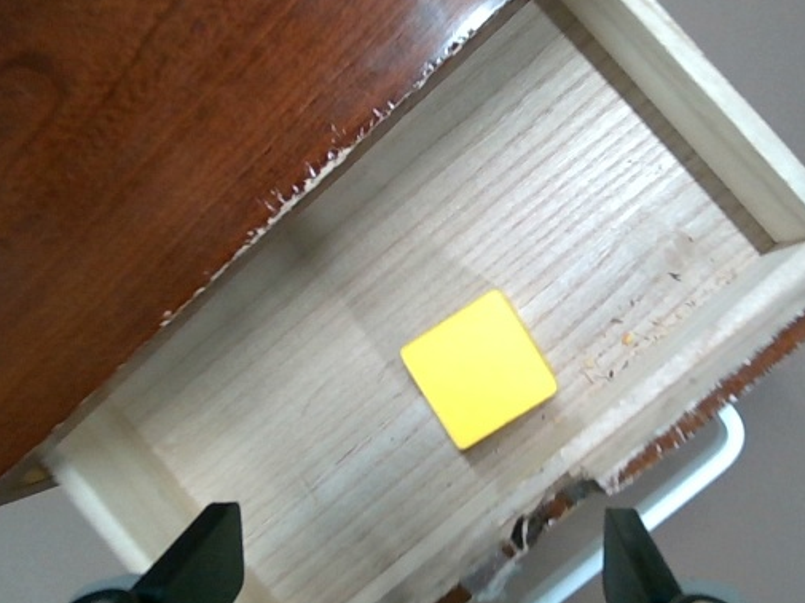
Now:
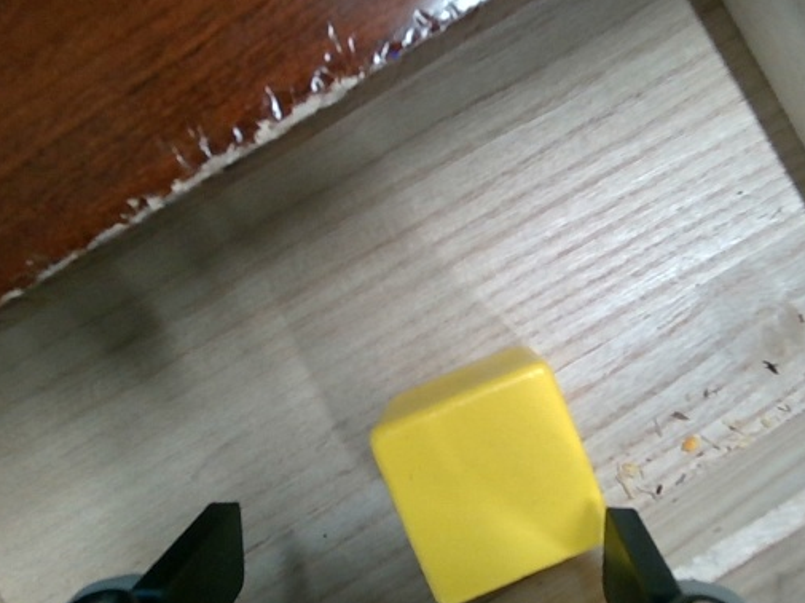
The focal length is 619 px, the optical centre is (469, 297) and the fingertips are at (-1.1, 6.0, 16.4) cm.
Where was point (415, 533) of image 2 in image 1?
[436, 407]
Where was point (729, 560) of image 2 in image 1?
[643, 399]
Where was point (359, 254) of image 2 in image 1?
[383, 250]
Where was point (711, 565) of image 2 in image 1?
[632, 404]
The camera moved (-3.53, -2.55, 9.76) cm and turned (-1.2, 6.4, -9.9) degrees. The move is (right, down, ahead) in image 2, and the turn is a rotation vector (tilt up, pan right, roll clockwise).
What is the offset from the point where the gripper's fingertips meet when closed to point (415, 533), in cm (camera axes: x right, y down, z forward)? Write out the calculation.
In image 1: (436, 407)
Lens distortion: small
With the camera's turn undone = (436, 407) rotated by (1.2, -6.4, 9.9) degrees = (349, 382)
Disparity in y = 382 - 533 = -151 px
Pixels from centre = 382 - 297 = 85 px
Depth = (focal length * move down - pixels from centre * move ahead) / disparity = (619 * (-2.55) - 85 * 9.76) / (-151) = (-1578.45 - 829.6) / (-151) = -2408.05 / (-151) = 15.9 cm
Right of the camera = (x - centre x) * depth / focal length = (415 - 469) * 15.9 / 619 = -1.4 cm
Down from the camera = (y - centre y) * depth / focal length = (533 - 297) * 15.9 / 619 = 6.1 cm
From the fingertips = (right, down, depth) - fingertips = (-1.4, 6.1, 15.9) - (-1.1, 6.0, 16.4) = (-0.3, 0.1, -0.5) cm
Is that point where the fingertips would close? yes
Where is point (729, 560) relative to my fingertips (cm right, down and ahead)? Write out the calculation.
In image 1: (643, 399)
Lens distortion: small
With the camera's turn undone = (643, 399) rotated by (1.2, -6.4, 9.9) degrees = (552, 405)
Disparity in x = 552 - 729 = -177 px
Pixels from centre = 552 - 469 = 83 px
Depth = (focal length * move right - pixels from centre * move ahead) / disparity = (619 * (-3.53) - 83 * 9.76) / (-177) = (-2185.07 - 810.08) / (-177) = -2995.15 / (-177) = 16.9 cm
Right of the camera: about 7.2 cm
Down from the camera: about 7.3 cm
From the fingertips = (right, down, depth) - fingertips = (7.2, 7.3, 16.9) - (-1.1, 6.0, 16.4) = (8.3, 1.3, 0.5) cm
Is that point where the fingertips would close? no
